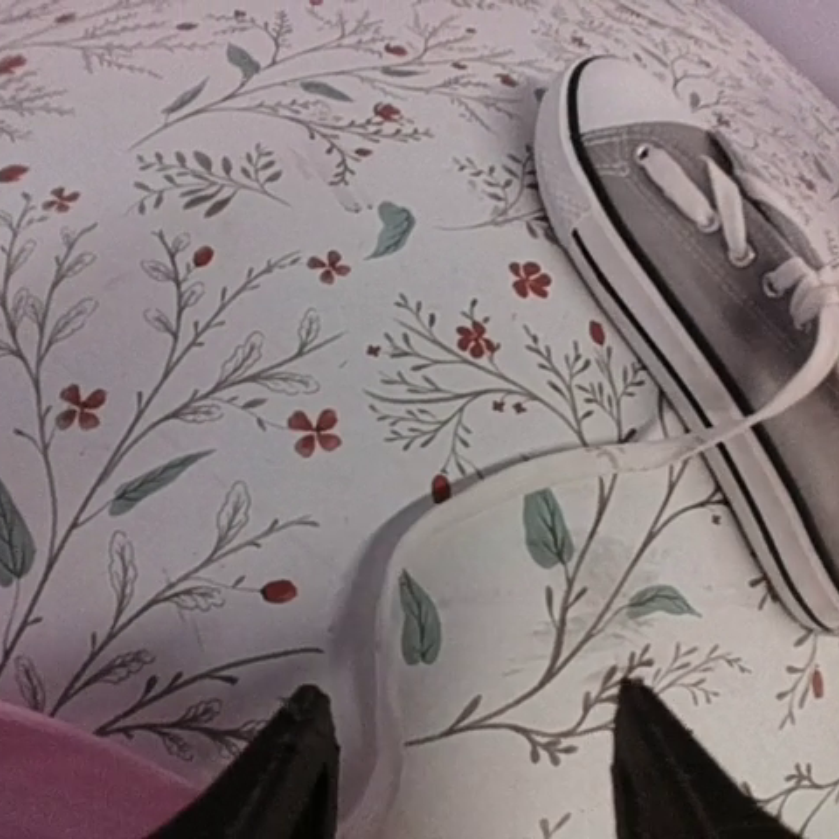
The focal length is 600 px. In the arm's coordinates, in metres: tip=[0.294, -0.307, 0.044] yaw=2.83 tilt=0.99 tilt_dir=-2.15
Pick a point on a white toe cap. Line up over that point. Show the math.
White toe cap: pixel (619, 91)
Spot straight below the gripper: (411, 710)
Error right in the picture ≈ 0.062 m
Error up in the picture ≈ 0.211 m
Picture right, in the arm's axes = (cos(yaw), sin(yaw)) = (cos(2.83), sin(2.83)) = (-0.952, 0.307)
Picture up, in the arm's axes = (-sin(yaw), cos(yaw)) = (-0.307, -0.952)
Move = error right · picture right + error up · picture up = 0.062 · (-0.952, 0.307) + 0.211 · (-0.307, -0.952) = (-0.124, -0.182) m
New position = tip + move = (0.294, -0.307) + (-0.124, -0.182) = (0.170, -0.489) m
Length of the move = √((-0.124)² + (-0.182)²) = 0.220 m
Lined up before moving (within 0.02 m)? 0.220 ≥ 0.02, so no
